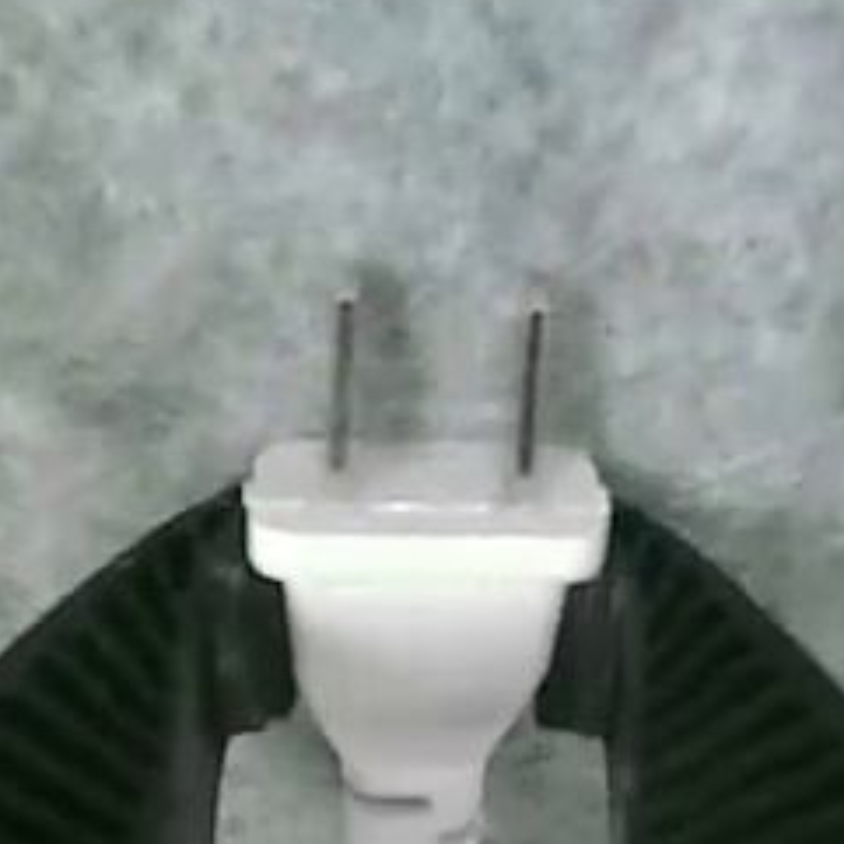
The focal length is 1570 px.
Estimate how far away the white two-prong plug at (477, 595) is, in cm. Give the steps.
Real size ≈ 2.2 cm
Opposite edges: (295, 650), (601, 559)
Apparent size = √((601 - 295)² + (650 - 559)²) = 319 px
Depth = focal length · real size / apparent size = 1570 · 2.2 / 319 = 10.8 cm
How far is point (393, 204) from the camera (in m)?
0.110
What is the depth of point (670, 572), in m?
0.111
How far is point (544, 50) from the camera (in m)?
0.105
